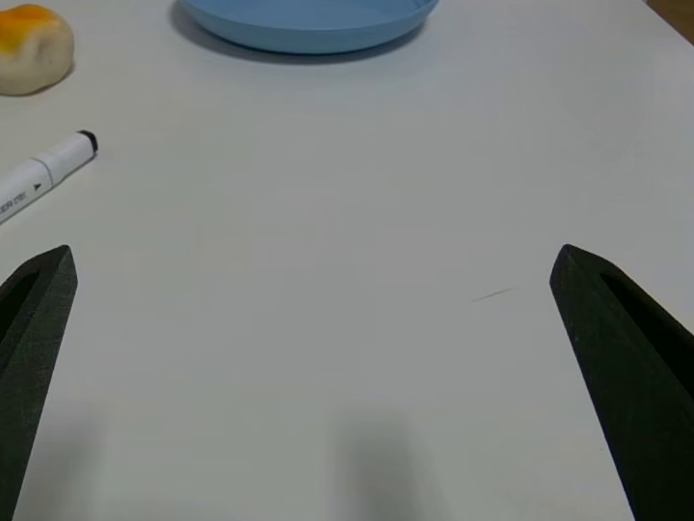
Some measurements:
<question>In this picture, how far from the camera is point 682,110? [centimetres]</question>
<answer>Approximately 42.0 centimetres</answer>
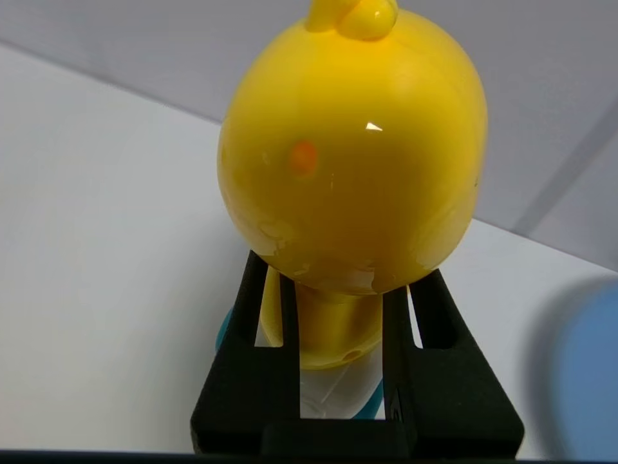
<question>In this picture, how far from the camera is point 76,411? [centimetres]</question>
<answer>Approximately 24.2 centimetres</answer>
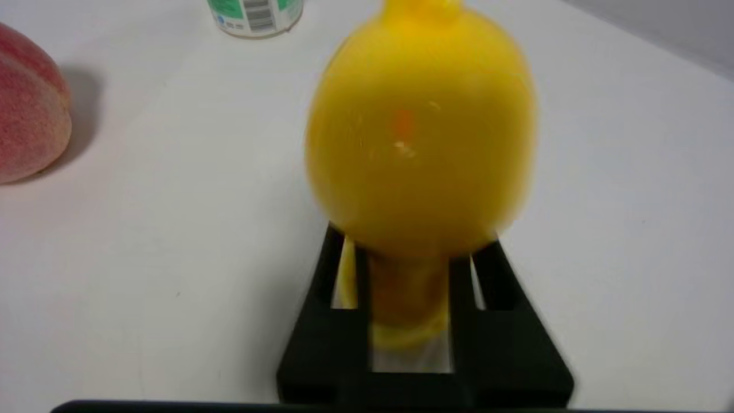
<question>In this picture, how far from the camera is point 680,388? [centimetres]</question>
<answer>Approximately 15.3 centimetres</answer>
